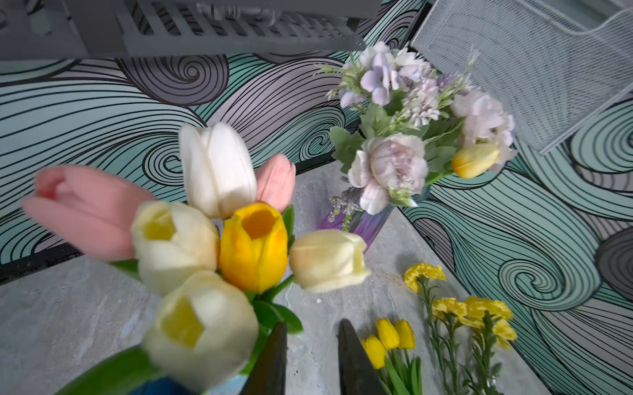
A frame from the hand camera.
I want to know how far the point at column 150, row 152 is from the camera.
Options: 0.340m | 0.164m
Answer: 0.340m
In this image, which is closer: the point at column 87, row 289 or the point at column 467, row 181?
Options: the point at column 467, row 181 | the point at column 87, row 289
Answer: the point at column 87, row 289
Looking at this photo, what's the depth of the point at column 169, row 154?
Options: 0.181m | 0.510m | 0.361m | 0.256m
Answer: 0.361m
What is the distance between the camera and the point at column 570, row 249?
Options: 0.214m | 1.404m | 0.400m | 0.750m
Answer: 0.400m
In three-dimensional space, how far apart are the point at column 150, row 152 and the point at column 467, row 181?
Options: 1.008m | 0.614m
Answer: 0.614m
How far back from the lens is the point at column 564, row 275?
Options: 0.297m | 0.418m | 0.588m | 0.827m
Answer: 0.418m
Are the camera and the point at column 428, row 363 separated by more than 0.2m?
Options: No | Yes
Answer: Yes
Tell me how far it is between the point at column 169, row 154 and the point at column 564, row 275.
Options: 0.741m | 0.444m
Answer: 0.741m
